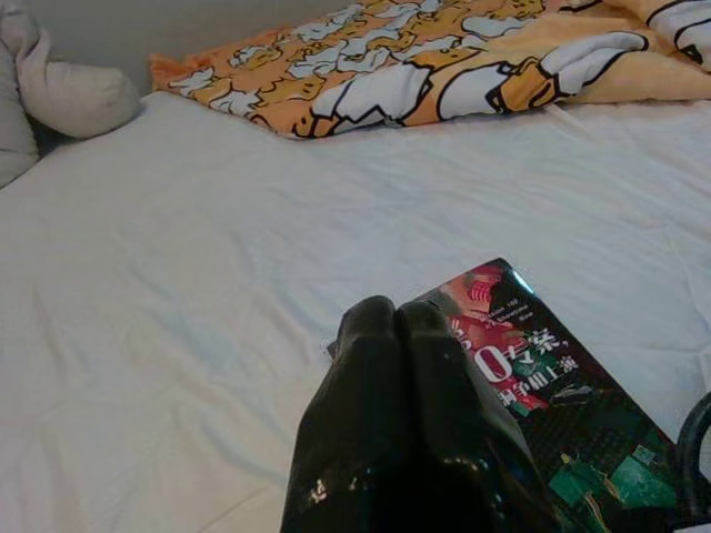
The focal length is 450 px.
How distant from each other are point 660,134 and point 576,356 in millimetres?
277

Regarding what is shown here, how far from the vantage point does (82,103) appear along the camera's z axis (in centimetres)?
87.0

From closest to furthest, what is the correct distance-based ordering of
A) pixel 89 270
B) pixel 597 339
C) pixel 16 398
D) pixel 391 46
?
pixel 597 339 < pixel 16 398 < pixel 89 270 < pixel 391 46

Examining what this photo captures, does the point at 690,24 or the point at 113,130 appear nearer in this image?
the point at 690,24

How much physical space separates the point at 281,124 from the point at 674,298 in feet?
1.747

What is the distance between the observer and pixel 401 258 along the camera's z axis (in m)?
0.385

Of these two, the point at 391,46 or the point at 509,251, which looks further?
the point at 391,46

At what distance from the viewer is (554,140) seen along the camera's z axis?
0.458 meters

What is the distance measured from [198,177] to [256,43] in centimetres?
64.4

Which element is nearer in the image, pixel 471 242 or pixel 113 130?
pixel 471 242

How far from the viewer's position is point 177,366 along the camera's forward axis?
0.350 m

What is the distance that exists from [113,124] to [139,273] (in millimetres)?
589

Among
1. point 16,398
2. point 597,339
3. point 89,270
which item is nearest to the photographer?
point 597,339

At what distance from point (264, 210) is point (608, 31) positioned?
442 millimetres

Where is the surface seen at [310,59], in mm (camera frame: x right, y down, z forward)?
(-98, -412, 883)

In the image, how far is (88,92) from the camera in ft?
2.857

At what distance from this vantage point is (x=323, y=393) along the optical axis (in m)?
0.072

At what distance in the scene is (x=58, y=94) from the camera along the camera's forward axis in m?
0.859

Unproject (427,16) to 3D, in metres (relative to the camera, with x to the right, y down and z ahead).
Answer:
(0.137, -0.514, 0.911)

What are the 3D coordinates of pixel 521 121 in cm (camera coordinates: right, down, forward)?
(18.0, -16.4, 50.1)

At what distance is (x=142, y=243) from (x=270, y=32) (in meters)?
0.893

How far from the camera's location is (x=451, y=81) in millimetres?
529

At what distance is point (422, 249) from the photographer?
1.271 ft
